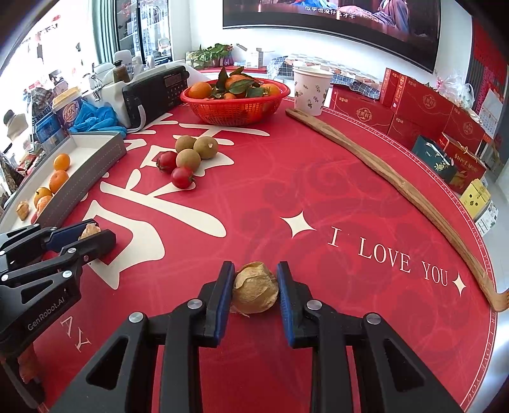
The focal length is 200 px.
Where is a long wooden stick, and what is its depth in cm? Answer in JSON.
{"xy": [366, 158], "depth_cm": 20.9}
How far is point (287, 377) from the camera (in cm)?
8.5
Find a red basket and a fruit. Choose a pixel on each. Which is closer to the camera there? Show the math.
Red basket: pixel (235, 112), depth: about 22.7 cm
Fruit: pixel (205, 145), depth: about 19.0 cm
Depths: 19.0 < 22.7
Closer to the camera: fruit
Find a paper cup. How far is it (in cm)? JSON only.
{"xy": [311, 82], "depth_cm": 25.1}
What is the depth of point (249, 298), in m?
0.10
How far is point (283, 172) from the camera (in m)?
0.19
